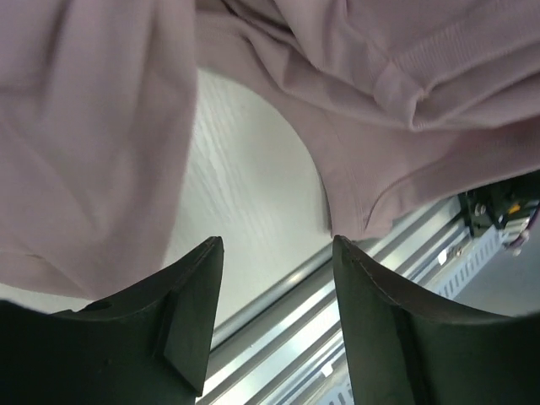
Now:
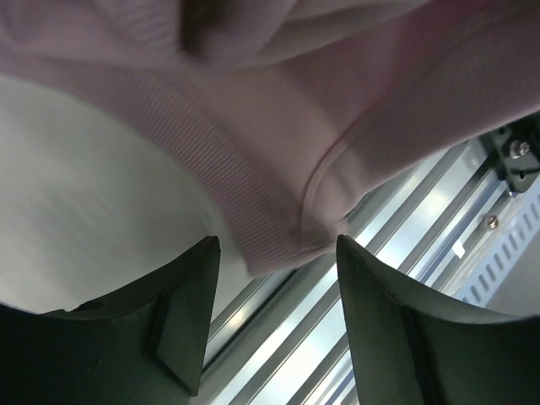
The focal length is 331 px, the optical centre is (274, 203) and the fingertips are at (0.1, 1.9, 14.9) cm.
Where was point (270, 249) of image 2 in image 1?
[351, 224]
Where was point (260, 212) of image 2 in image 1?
[351, 201]
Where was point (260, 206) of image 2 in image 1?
[352, 198]
